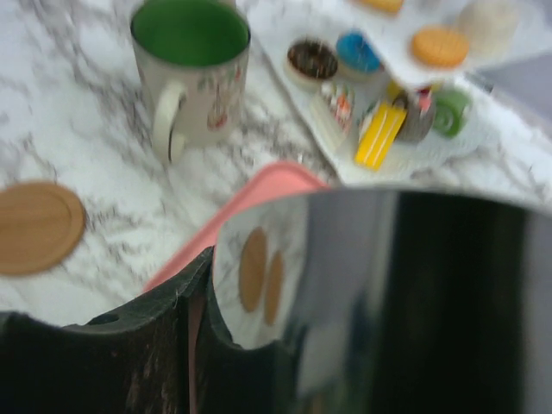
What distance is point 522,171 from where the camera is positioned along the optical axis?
1.461ft

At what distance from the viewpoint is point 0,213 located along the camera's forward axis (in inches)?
11.58

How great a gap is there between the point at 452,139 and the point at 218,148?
29.7 centimetres

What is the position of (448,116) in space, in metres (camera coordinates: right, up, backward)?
(0.210, 0.115, -0.415)

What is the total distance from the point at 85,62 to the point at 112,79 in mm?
39

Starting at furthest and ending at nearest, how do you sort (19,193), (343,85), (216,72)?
(343,85) → (19,193) → (216,72)

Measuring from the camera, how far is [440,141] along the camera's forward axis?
43.1cm

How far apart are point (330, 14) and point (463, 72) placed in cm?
30.1

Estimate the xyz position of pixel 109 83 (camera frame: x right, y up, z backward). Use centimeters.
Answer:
(-19.2, 14.4, -38.1)

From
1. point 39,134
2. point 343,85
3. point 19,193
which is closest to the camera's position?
point 19,193

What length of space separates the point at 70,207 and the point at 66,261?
0.05 meters

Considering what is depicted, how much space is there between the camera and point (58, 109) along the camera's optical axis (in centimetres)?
35.5

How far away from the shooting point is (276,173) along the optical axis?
36.8 cm

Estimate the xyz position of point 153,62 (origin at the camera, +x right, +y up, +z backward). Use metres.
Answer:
(-0.100, 0.118, -0.269)

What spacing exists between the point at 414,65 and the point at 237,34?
0.535 feet

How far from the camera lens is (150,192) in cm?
33.5

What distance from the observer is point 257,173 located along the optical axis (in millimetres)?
355

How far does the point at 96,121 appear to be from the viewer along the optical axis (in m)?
0.36

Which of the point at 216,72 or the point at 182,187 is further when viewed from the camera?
the point at 182,187

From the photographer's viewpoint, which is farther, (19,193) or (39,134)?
(39,134)

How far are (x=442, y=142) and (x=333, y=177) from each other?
16.1 cm

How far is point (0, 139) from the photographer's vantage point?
32.9 cm
